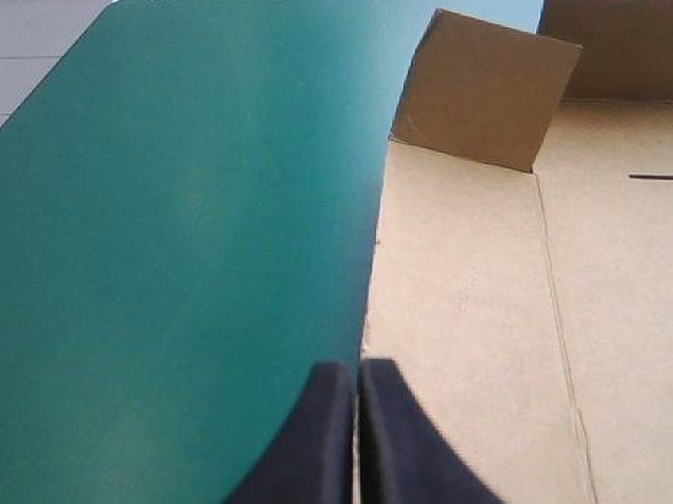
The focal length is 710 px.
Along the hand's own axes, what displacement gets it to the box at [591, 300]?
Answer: 5.1 inches to the right, 3.9 inches down, 9.3 inches forward
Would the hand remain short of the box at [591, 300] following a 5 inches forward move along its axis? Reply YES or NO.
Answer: YES
